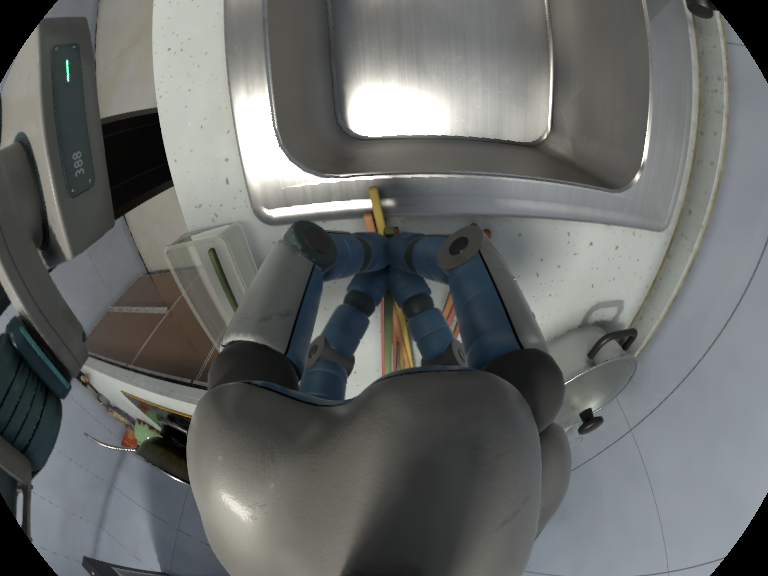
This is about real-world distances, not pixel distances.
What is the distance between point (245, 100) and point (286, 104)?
38mm

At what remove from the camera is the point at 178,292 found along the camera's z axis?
0.955 metres

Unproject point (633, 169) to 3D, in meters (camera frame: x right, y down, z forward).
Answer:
(0.271, -0.129, 0.171)

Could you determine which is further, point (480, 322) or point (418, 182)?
point (418, 182)

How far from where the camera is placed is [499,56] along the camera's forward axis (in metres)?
0.247

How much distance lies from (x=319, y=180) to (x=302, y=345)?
170 mm

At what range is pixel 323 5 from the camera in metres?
0.197

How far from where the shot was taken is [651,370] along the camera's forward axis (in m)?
0.247

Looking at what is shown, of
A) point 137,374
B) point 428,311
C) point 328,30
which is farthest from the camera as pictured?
point 137,374

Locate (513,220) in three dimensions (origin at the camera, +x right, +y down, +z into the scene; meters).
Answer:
(0.118, -0.061, 0.214)

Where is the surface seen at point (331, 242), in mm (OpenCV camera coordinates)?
(-20, -17, 97)

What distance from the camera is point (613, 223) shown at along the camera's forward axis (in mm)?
200

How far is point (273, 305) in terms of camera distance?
61 mm

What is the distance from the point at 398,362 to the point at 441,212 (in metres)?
0.205

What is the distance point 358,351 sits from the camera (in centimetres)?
32.2

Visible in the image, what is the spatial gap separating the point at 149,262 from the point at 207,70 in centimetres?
167.8

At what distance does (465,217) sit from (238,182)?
0.203 meters

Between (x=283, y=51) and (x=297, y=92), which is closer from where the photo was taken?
(x=283, y=51)

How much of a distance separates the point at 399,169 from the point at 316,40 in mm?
220

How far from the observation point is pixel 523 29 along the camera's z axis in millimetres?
210

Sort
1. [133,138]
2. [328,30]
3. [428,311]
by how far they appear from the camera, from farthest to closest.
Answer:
[133,138], [328,30], [428,311]

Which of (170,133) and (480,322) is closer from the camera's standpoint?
(480,322)

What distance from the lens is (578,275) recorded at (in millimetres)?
246
